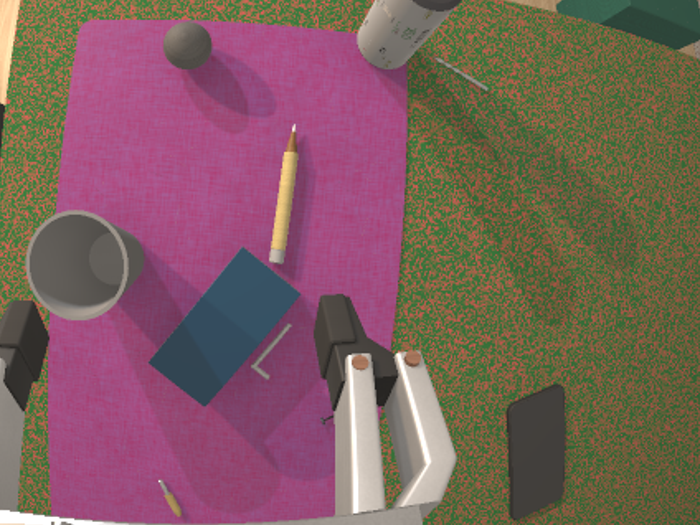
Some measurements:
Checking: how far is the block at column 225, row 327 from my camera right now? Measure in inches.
14.5 inches.
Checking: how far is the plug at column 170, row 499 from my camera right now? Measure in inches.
15.5 inches.
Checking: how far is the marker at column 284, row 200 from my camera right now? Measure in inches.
15.6 inches.
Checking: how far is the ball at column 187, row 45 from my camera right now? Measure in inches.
13.5 inches.
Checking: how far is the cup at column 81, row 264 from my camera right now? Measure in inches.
13.9 inches.
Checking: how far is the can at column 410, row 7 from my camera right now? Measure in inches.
11.8 inches.
